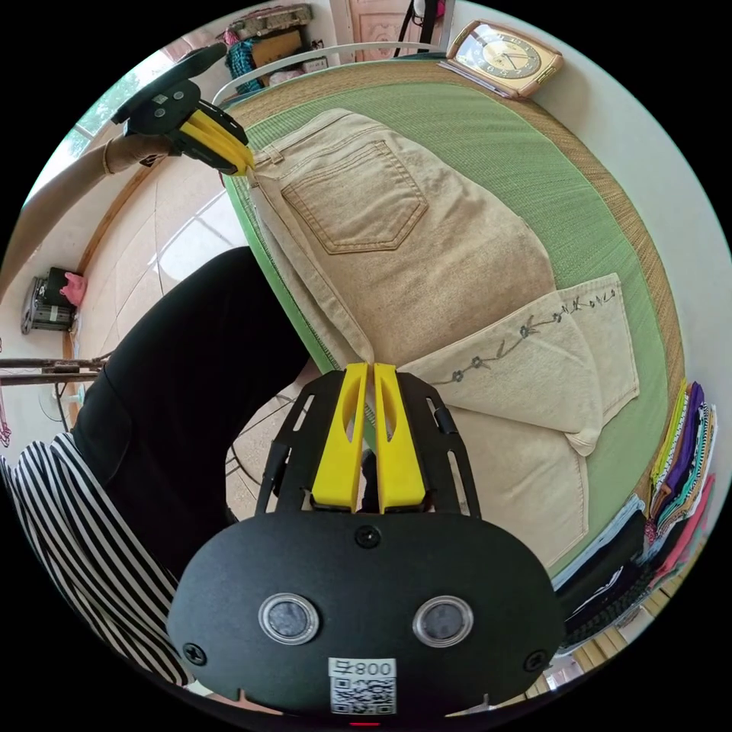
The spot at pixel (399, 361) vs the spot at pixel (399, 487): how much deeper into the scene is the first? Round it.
14 cm

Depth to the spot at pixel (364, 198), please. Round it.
19 cm

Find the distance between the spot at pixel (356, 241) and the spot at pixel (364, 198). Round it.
6 cm

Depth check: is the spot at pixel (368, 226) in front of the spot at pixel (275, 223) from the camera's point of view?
No

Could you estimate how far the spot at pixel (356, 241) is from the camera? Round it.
19 cm

